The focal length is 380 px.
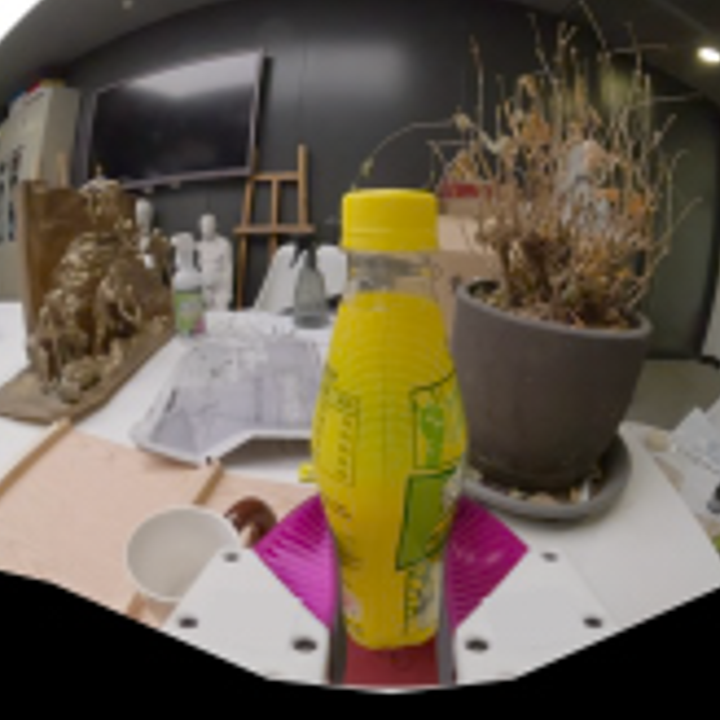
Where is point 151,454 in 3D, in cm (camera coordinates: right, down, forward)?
(-26.7, 12.1, 42.5)

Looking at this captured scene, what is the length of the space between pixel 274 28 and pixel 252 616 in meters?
2.883

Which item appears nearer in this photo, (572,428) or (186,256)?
(572,428)

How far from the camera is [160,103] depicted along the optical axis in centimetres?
192.3

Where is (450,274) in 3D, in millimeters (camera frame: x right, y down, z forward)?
(158, -152, 656)

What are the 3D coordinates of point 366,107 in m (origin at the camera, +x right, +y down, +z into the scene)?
(0.010, -1.560, 2.011)

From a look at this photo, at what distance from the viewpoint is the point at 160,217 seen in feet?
7.655

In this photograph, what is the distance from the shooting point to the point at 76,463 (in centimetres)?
37.9

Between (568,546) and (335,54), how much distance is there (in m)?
2.661

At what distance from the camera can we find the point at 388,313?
100mm

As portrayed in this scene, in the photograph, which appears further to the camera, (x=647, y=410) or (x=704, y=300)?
(x=704, y=300)

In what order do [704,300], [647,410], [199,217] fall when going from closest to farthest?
[647,410] < [199,217] < [704,300]

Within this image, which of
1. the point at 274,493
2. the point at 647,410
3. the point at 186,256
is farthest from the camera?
the point at 647,410

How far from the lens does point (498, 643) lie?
6.1 centimetres

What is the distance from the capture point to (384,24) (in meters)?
1.744

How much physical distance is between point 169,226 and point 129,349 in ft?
7.140

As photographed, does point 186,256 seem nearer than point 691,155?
Yes

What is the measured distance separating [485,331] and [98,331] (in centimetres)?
65.1

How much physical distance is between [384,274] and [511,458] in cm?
32.2

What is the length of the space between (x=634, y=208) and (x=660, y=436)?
0.946 meters

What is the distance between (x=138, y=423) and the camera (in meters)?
0.443

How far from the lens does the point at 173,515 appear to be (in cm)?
23.1

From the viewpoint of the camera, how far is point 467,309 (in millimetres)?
358
